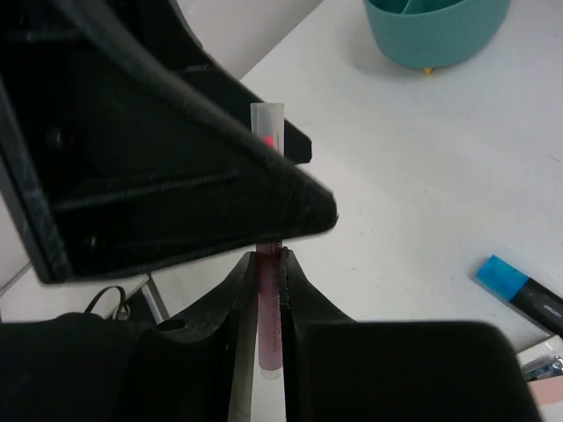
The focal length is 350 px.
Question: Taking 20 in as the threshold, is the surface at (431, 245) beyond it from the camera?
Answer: No.

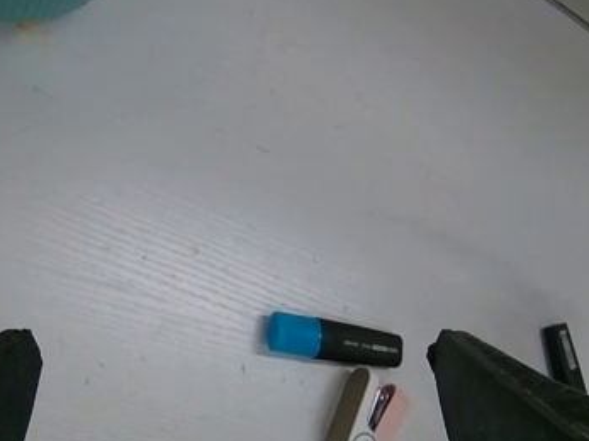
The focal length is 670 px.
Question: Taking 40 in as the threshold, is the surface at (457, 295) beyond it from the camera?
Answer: No.

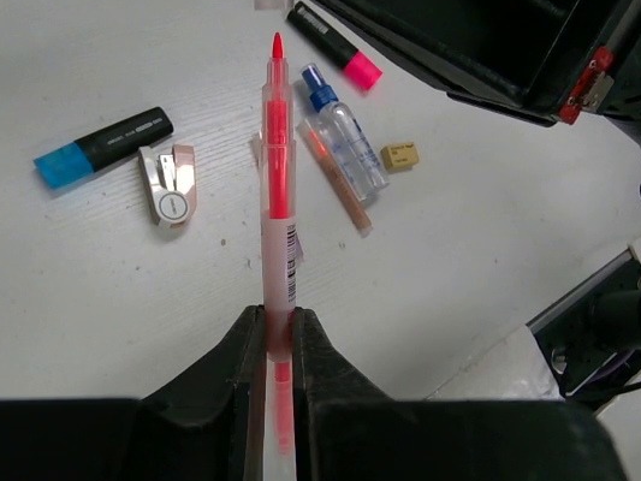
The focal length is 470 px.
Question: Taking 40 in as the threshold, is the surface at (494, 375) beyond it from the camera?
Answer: No.

